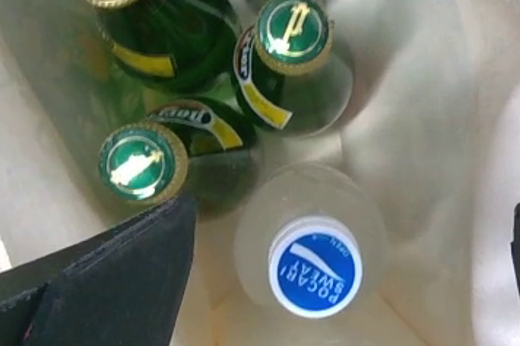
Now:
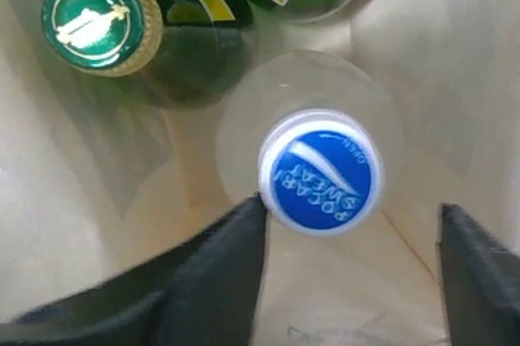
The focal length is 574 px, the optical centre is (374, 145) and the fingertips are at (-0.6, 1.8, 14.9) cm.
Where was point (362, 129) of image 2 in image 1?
[345, 229]
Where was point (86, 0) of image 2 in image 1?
[131, 149]
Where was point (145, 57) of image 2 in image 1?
[176, 187]
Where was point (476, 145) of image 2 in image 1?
[450, 231]
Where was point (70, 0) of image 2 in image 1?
[120, 151]
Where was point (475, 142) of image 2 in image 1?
[449, 229]
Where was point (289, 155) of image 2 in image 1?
[290, 254]
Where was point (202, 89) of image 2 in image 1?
[219, 201]
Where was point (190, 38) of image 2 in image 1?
[208, 164]
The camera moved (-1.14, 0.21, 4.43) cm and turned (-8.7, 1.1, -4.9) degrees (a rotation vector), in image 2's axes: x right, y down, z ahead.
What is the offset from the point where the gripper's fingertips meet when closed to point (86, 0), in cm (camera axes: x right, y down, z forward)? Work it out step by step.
In image 1: (131, 149)
Lens distortion: small
Without the rotation = (131, 149) rotated by (8.7, -1.1, 4.9) degrees = (119, 39)
Disparity in y = 39 - 0 = 39 px
Pixels from centre = 39 - 145 = -106 px
Depth = (focal length × move down - pixels from centre × move ahead) / disparity = (574 × 0.21 - (-106) × 4.43) / 39 = (120.54 - (-469.58)) / 39 = 590.12 / 39 = 15.1 cm
Right of the camera = (x - centre x) × depth / focal length = (86 - 374) × 15.1 / 574 = -7.6 cm
Down from the camera = (y - centre y) × depth / focal length = (0 - 145) × 15.1 / 574 = -3.8 cm
From the fingertips = (right, down, depth) - fingertips = (-7.6, -3.8, 15.1) - (-0.6, 1.8, 14.9) = (-7.0, -5.6, 0.2) cm
Between the fingers? no
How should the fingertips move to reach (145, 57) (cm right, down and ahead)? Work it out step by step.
In image 1: (176, 187)
Lens distortion: small
Without the rotation = (176, 187) rotated by (8.7, -1.1, 4.9) degrees = (164, 82)
Disparity in y = 82 - 57 = 25 px
Pixels from centre = 82 - 145 = -63 px
Depth = (focal length × move down - pixels from centre × move ahead) / disparity = (574 × 0.21 - (-63) × 4.43) / 25 = (120.54 - (-279.09)) / 25 = 399.63 / 25 = 16.0 cm
Right of the camera = (x - centre x) × depth / focal length = (145 - 374) × 16.0 / 574 = -6.4 cm
Down from the camera = (y - centre y) × depth / focal length = (57 - 145) × 16.0 / 574 = -2.5 cm
From the fingertips = (right, down, depth) - fingertips = (-6.4, -2.5, 16.0) - (-0.6, 1.8, 14.9) = (-5.8, -4.3, 1.1) cm
Between the fingers? no
